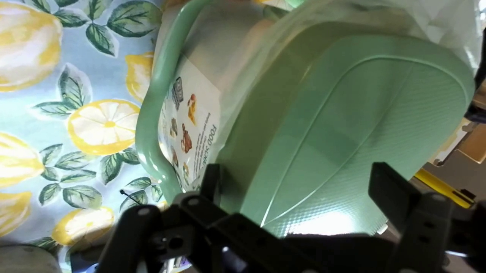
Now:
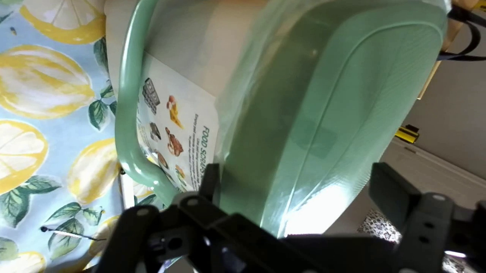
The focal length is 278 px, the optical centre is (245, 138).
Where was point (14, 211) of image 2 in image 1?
[109, 171]
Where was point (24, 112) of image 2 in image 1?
[139, 99]
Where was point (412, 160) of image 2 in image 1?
hidden
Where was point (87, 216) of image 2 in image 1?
[153, 191]
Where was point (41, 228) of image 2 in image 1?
[120, 190]
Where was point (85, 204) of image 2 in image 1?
[154, 182]
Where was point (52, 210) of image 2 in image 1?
[131, 178]
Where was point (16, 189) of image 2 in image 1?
[115, 154]
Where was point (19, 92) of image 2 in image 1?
[141, 84]
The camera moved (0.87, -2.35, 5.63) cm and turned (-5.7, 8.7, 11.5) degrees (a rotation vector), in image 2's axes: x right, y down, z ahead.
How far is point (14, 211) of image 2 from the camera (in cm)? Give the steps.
Match in image 1: (109, 171)
Lens distortion: small
Corrected for the turn = (109, 171) rotated by (5.7, -8.7, -11.5) degrees = (62, 178)
Parallax in x = 62 − 14 = 48 px
Pixels from centre = 62 − 245 = -183 px
Depth = (focal length × move right − pixels from centre × move ahead) ÷ parallax = (278 × 0.87 − (-183) × 5.63) ÷ 48 = (241.86 − (-1030.29)) ÷ 48 = 1272.15 ÷ 48 = 26.5 cm
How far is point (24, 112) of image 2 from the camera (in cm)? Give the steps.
Match in image 1: (139, 99)
Lens distortion: small
Corrected for the turn = (139, 99) rotated by (5.7, -8.7, -11.5) degrees = (76, 95)
Parallax in x = 76 − 24 = 52 px
Pixels from centre = 76 − 245 = -169 px
Depth = (focal length × move right − pixels from centre × move ahead) ÷ parallax = (278 × 0.87 − (-169) × 5.63) ÷ 52 = (241.86 − (-951.47)) ÷ 52 = 1193.33 ÷ 52 = 22.9 cm
